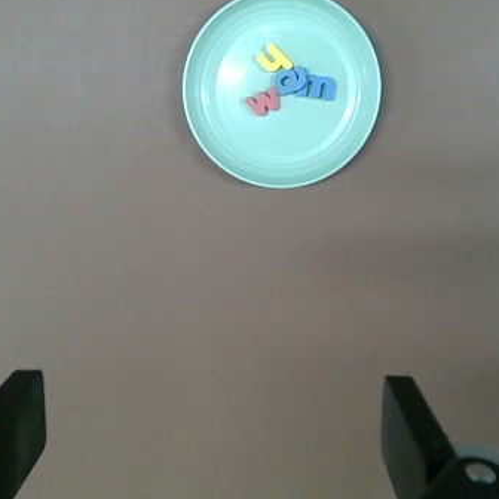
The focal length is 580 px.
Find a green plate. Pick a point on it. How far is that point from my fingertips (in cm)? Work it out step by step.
Where the fingertips would meet: pixel (215, 403), depth ≈ 16.4 cm
Green plate: pixel (294, 146), depth ≈ 60.6 cm
Ahead = object depth − fingertip depth = 60.6 − 16.4 = 44.2 cm
Right of the fingertips ≈ 5.6 cm
Down from the fingertips ≈ -10.4 cm
Straight-line distance = √(ahead² + right² + down²) = √(44.2² + 5.6² + (-10.4)²) = 45.8 cm
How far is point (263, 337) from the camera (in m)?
0.646
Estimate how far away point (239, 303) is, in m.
0.641
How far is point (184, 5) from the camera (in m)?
0.596
